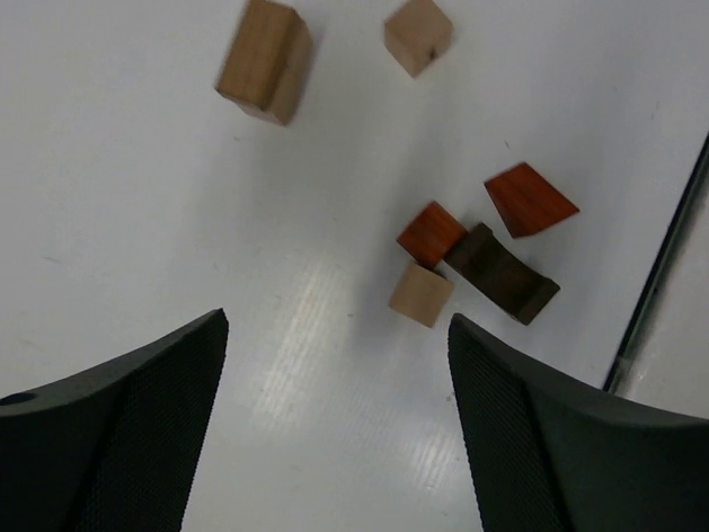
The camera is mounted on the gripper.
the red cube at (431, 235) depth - 11 inches.
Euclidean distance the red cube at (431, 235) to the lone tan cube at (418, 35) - 5 inches.
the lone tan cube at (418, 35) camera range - 10 inches.
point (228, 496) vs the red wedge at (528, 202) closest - The red wedge at (528, 202).
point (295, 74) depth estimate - 11 inches.
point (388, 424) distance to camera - 11 inches.
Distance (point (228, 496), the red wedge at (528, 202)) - 11 inches.
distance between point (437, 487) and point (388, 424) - 2 inches.
